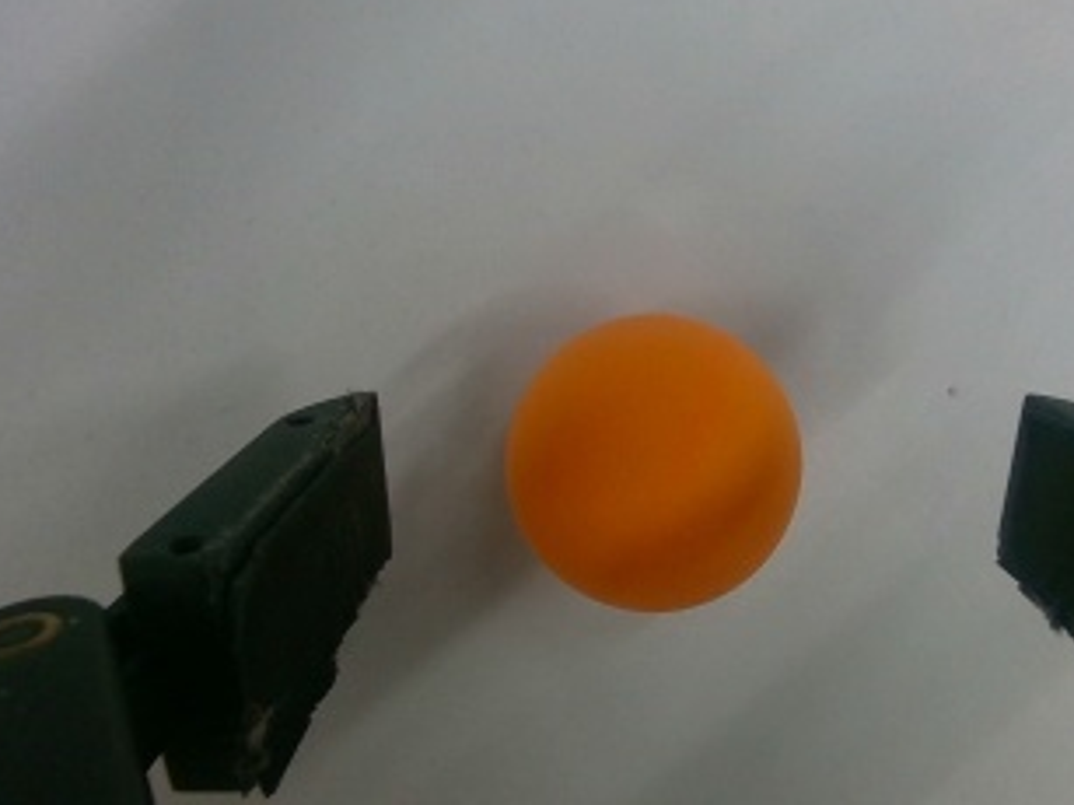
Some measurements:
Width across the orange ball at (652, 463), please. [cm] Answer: Looks like 3.9 centimeters.
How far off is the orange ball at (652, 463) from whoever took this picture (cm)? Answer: Looks like 9.7 centimeters.
